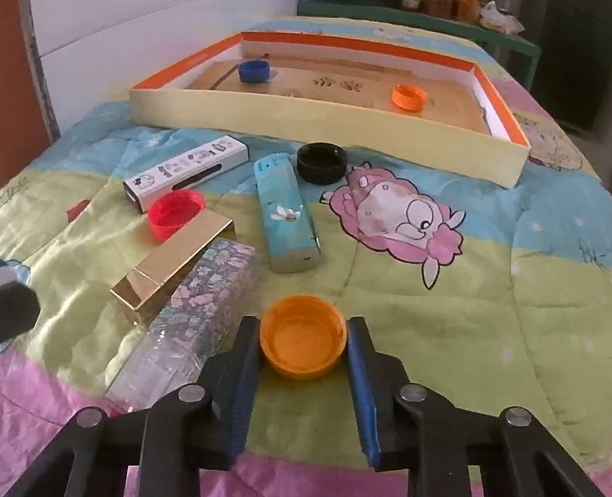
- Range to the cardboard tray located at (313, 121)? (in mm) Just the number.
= 215
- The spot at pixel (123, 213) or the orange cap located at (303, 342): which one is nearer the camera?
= orange cap located at (303, 342)
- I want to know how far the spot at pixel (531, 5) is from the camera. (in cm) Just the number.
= 133.6
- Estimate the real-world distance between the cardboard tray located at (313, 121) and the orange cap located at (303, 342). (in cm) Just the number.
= 14.9
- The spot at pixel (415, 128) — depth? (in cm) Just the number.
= 20.0
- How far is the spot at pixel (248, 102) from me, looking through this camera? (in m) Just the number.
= 0.215
